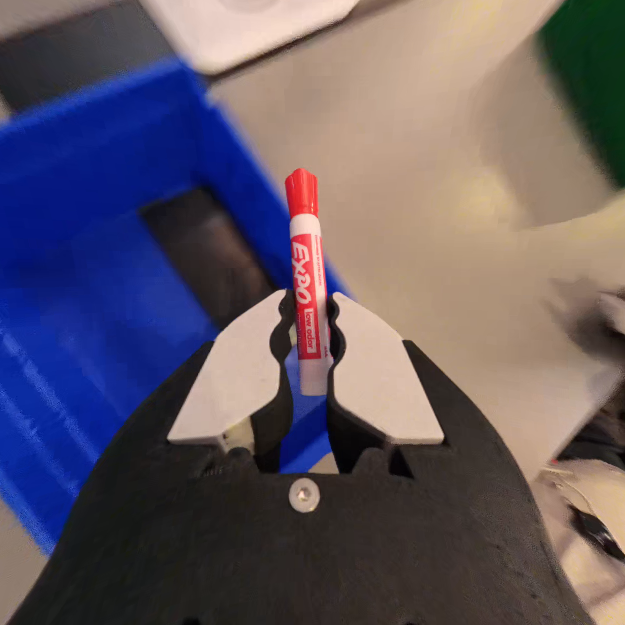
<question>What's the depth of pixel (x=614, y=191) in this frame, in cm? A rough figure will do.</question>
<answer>~38 centimetres</answer>
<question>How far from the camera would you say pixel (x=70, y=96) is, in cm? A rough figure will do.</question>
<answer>~24 centimetres</answer>
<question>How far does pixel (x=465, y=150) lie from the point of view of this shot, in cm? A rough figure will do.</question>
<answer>~33 centimetres</answer>
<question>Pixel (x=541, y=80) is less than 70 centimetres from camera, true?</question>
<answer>yep</answer>
